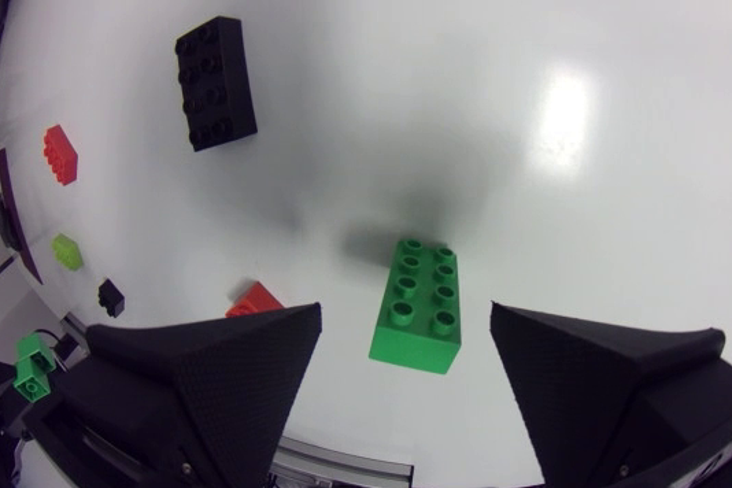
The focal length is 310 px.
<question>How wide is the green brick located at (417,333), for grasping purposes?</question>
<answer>~2.9 cm.</answer>
